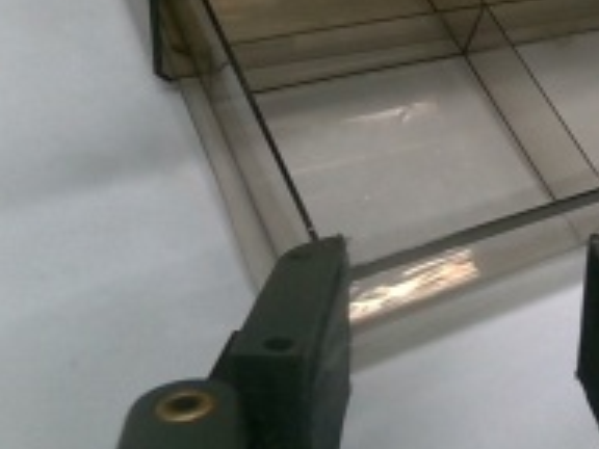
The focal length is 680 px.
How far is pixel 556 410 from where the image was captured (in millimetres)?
139

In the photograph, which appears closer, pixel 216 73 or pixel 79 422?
pixel 79 422

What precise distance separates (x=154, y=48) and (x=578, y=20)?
132mm

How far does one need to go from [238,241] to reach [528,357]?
7.0 centimetres

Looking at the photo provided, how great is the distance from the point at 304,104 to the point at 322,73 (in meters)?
0.01

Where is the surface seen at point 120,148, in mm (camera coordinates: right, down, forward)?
(-40, -17, 164)

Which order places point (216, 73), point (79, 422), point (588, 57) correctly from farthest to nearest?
point (588, 57)
point (216, 73)
point (79, 422)

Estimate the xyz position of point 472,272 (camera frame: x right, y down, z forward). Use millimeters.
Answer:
(38, 11, 146)

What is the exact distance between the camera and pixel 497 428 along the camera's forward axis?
136 millimetres

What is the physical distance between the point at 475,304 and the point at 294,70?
0.258 ft

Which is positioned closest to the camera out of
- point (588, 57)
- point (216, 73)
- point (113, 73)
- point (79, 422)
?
point (79, 422)

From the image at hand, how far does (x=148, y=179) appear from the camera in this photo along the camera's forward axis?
16.0cm

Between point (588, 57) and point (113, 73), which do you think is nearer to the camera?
point (113, 73)

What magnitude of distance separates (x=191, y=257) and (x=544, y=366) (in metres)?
0.08

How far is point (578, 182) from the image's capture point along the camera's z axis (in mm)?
175

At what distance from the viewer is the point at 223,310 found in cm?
14.5

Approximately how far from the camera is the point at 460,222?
0.536 ft

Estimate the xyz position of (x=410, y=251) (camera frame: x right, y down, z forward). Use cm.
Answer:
(1.8, 0.4, 11.0)

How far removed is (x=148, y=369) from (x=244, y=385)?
0.219 ft

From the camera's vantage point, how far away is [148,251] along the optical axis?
15.1 cm

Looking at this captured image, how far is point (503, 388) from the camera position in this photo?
0.14 m

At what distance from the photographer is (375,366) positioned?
141 millimetres
